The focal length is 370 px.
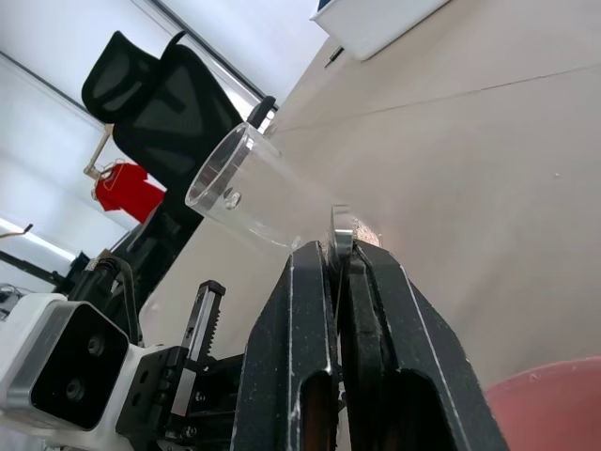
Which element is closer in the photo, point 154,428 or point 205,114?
point 154,428

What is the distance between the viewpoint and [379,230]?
25.8cm

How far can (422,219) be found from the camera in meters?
0.234

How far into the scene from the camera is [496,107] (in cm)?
24.6

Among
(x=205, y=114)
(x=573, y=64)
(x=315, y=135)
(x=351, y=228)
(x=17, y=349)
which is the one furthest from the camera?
(x=205, y=114)

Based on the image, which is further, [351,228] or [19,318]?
[19,318]

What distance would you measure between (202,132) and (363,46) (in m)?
0.704

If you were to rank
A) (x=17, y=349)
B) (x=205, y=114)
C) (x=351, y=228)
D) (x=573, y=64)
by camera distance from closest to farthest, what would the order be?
(x=351, y=228) → (x=17, y=349) → (x=573, y=64) → (x=205, y=114)

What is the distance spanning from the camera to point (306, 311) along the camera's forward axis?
0.065 metres

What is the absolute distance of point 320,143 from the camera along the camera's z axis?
1.450ft

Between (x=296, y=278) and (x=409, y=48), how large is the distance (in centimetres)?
41.5

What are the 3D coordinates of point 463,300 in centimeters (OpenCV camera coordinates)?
(8.2, 3.7, 18.2)

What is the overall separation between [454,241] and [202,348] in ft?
0.476

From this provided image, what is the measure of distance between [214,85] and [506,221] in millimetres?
936

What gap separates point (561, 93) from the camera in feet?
0.700

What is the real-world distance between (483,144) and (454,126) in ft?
0.123

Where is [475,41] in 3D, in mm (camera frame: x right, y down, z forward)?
(151, -155, 314)

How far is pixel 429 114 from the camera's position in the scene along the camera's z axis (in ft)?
0.985

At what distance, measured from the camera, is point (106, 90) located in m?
1.020

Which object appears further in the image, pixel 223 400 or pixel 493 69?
pixel 493 69

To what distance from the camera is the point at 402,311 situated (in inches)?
2.56

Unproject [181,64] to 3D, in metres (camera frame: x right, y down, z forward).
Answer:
(-0.307, -0.423, 0.981)

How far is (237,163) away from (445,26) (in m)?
0.308
